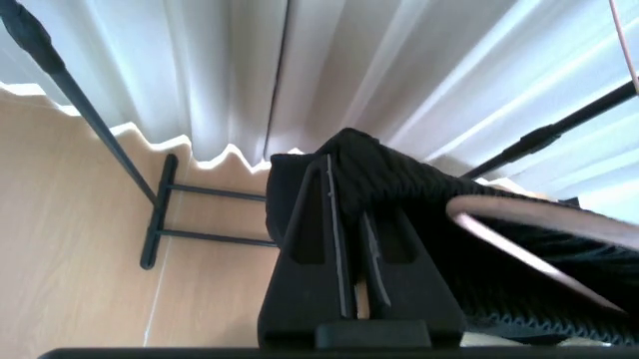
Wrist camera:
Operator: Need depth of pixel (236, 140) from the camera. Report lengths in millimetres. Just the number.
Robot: 1254
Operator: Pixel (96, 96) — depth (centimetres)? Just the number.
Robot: 101.9
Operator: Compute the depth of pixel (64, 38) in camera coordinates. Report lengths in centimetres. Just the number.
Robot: 79.8
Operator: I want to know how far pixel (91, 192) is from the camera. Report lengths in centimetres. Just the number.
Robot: 116.6
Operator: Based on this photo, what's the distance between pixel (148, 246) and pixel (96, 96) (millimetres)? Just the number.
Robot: 515
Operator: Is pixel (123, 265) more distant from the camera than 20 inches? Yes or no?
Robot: Yes
